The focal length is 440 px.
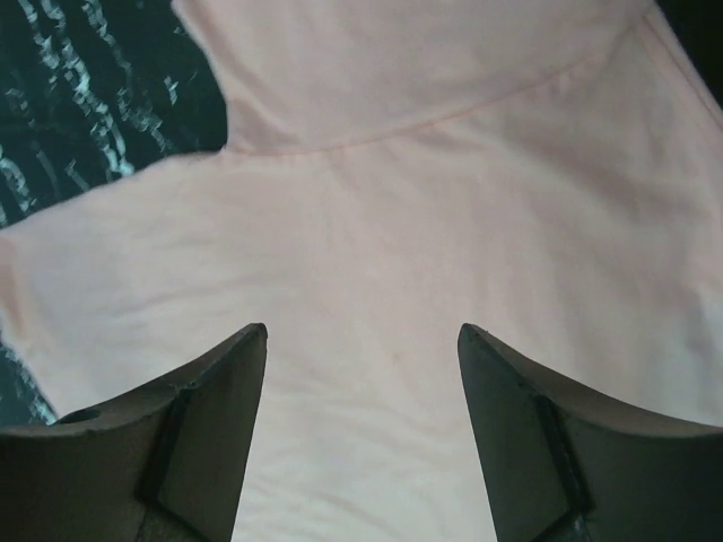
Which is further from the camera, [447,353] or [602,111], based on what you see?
[447,353]

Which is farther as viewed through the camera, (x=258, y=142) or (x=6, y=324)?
(x=6, y=324)

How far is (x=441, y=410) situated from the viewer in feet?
1.029

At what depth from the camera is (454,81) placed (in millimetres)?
232

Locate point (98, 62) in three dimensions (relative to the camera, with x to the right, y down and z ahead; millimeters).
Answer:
(-191, -152, 312)

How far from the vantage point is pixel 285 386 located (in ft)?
1.188

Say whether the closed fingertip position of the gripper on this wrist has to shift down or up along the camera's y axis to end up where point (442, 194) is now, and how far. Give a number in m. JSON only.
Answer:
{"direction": "up", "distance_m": 0.066}

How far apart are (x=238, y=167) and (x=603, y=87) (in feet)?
0.723

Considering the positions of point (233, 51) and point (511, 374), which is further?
point (233, 51)

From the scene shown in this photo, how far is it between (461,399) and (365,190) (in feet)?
0.510

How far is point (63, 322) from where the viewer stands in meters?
0.448

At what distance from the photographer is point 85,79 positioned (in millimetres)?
322

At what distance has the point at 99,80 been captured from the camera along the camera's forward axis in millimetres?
317

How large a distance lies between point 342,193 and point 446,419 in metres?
0.173

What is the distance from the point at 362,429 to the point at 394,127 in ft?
0.750

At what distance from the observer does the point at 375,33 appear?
237 millimetres

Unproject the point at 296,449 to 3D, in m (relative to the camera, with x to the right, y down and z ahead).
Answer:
(-0.061, 0.153, 0.387)

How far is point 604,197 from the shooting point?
225 mm

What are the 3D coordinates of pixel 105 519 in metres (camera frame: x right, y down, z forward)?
(-0.037, 0.035, 0.062)

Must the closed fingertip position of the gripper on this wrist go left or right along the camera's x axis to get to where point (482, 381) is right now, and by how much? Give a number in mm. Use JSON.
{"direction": "right", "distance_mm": 33}

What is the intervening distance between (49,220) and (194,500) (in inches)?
16.14

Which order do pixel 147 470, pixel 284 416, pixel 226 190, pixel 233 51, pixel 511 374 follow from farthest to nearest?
1. pixel 284 416
2. pixel 226 190
3. pixel 233 51
4. pixel 511 374
5. pixel 147 470

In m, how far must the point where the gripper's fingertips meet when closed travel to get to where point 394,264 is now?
0.139

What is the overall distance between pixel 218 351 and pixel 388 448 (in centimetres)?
26.4

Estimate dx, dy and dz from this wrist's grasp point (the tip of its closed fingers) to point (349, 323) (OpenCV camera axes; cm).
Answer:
(-1.0, 1.4, 16.5)

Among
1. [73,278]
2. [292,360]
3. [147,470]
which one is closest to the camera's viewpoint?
[147,470]

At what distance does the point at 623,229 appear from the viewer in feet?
0.747
